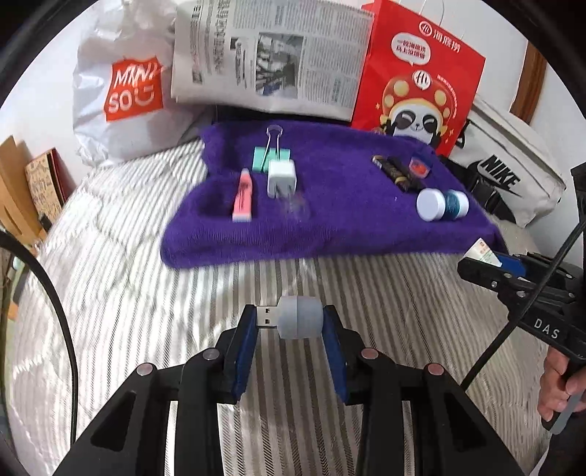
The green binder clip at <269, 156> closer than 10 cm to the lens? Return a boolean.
False

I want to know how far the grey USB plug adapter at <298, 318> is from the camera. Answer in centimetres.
The grey USB plug adapter at <298, 318> sits about 10.5 cm away.

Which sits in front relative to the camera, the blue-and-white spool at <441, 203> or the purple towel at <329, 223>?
It's the purple towel.

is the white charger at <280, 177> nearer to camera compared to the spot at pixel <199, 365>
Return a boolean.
False

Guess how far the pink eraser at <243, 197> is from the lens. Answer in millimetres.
Approximately 192 mm.

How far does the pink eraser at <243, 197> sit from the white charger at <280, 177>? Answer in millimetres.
I get 40 mm.

